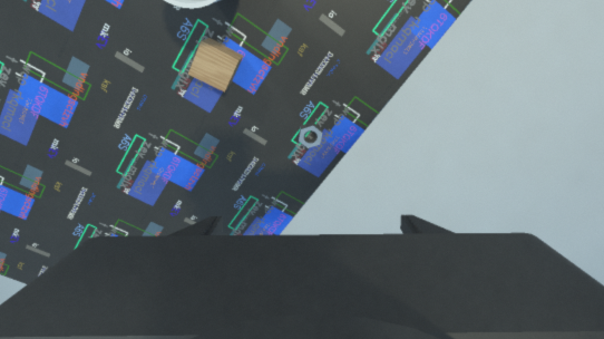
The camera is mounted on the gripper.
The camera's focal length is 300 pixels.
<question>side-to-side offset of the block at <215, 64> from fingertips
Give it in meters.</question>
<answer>0.095 meters left</answer>
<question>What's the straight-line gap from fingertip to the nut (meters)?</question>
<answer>Approximately 0.231 meters</answer>
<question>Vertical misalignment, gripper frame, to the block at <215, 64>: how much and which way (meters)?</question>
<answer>0.074 meters up</answer>
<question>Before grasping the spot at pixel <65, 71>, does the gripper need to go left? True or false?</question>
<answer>True</answer>
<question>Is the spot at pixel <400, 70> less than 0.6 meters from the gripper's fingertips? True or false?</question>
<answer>True</answer>
